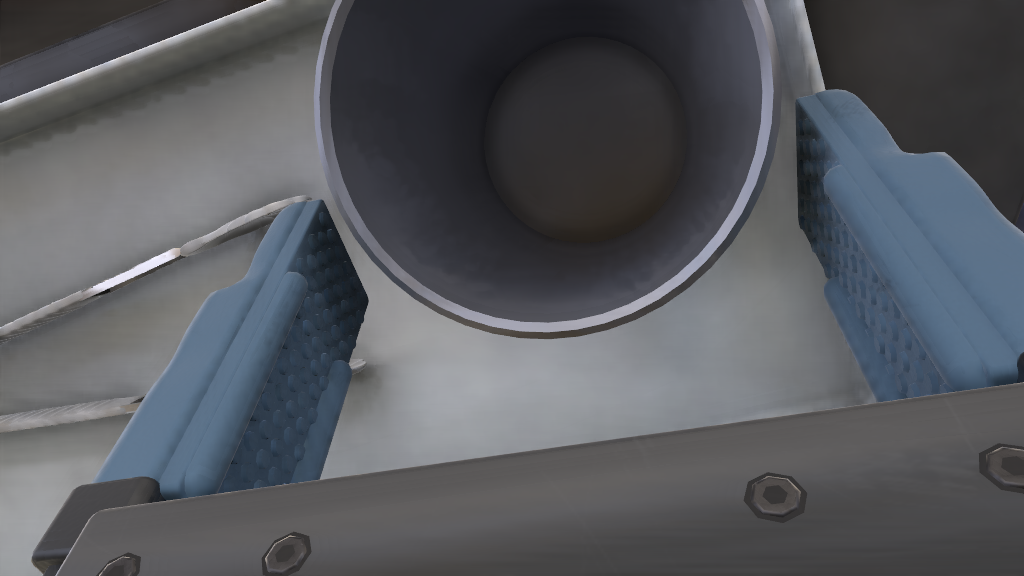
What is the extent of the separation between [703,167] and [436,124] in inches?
2.90

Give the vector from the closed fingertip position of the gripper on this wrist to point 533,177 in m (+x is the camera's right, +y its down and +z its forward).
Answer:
(-0.002, -0.025, 0.120)

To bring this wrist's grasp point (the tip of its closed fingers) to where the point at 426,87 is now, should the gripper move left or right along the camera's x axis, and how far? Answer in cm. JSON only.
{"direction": "left", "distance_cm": 3.2}

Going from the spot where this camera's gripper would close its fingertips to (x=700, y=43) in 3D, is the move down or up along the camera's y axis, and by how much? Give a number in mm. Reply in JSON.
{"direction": "up", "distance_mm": 40}

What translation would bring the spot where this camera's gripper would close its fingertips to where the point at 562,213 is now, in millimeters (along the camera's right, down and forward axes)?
(9, -11, 120)

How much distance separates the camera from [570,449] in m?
0.068

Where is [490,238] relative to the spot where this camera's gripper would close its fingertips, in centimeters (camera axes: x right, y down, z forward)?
(-1.6, 0.2, 5.6)

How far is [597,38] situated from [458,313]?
0.165 metres

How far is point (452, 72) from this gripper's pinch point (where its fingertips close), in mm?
72

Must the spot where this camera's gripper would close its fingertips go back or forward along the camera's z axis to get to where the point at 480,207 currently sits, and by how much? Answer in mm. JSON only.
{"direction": "forward", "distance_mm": 78}

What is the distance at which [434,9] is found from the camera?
0.527ft

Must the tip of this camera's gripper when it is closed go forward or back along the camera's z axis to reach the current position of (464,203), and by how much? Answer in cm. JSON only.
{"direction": "forward", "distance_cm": 6.2}

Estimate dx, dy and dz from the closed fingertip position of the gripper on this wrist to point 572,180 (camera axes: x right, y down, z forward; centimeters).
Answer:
(1.2, -2.3, 11.8)

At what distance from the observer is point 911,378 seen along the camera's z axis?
0.328 ft

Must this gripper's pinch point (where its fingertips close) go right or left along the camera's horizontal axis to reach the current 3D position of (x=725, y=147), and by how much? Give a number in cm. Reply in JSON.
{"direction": "right", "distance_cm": 3.6}

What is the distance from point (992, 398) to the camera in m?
0.061

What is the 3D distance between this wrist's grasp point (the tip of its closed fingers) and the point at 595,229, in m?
0.122

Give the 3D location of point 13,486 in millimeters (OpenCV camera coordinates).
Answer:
(-229, 91, 334)

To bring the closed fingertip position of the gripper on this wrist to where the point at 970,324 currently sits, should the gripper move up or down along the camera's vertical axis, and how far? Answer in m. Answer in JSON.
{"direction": "down", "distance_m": 0.021}

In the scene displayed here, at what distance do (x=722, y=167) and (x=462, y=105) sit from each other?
0.328 ft
